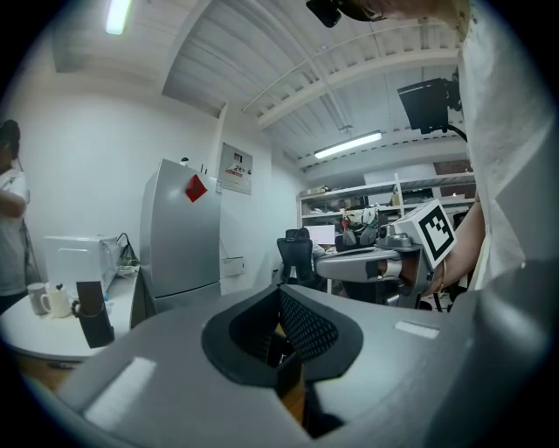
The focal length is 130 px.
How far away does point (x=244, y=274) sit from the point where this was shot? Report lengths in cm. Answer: 156.1 centimetres
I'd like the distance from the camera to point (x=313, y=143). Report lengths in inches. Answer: 100.7 inches
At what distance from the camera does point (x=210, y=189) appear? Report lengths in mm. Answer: 946 millimetres
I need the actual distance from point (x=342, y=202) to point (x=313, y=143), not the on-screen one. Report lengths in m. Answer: 1.417 metres
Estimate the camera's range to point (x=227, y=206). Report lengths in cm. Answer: 143.9 centimetres
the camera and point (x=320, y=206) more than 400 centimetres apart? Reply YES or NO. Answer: NO
